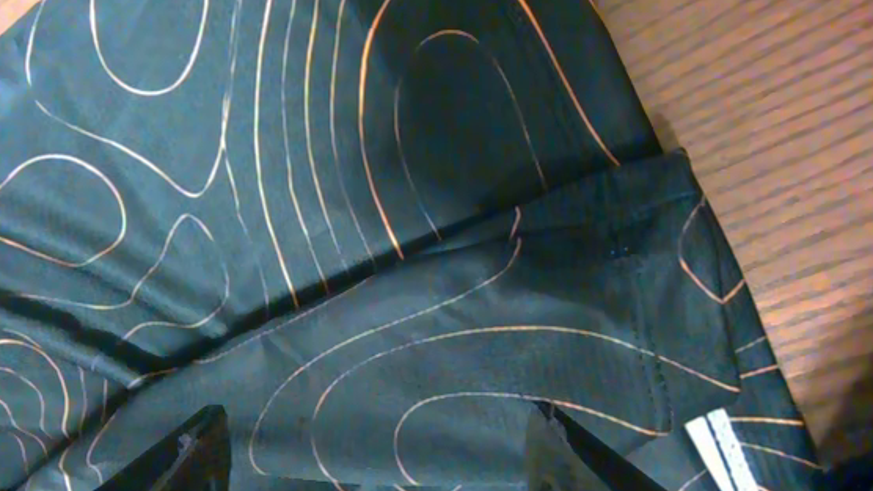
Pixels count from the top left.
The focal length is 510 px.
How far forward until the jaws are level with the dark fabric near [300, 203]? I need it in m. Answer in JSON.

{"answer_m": 0.073}

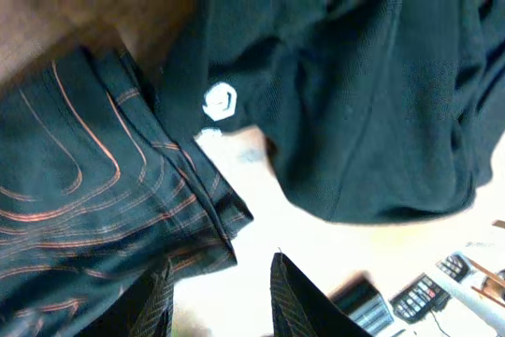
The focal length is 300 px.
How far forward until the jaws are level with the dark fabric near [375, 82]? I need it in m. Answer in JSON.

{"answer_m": 0.069}

